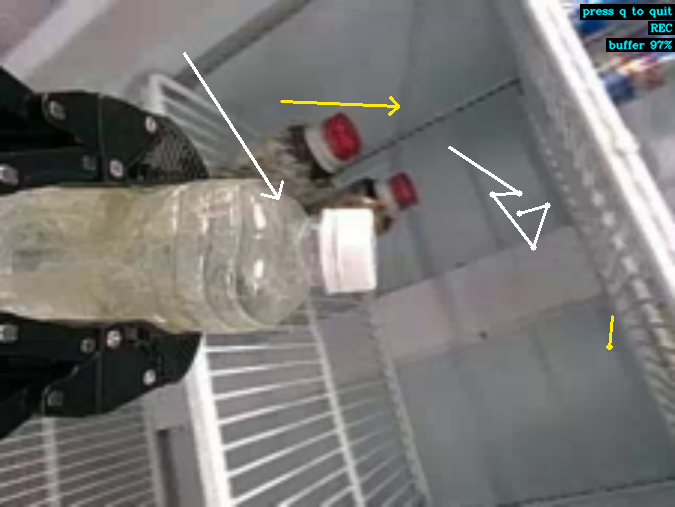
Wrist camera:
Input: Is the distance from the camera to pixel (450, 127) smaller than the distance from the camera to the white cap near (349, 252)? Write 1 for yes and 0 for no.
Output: 0
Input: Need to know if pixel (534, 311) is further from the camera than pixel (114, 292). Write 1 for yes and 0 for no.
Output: 1
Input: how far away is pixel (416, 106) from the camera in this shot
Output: approximately 57.0 centimeters
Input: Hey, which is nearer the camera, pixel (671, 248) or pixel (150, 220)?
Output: pixel (150, 220)
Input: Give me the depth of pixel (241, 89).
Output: approximately 45.6 centimeters
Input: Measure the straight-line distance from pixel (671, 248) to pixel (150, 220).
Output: approximately 21.0 centimeters
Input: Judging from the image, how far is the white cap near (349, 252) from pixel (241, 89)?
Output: approximately 35.5 centimeters
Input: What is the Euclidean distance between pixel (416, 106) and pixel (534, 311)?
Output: approximately 28.7 centimeters
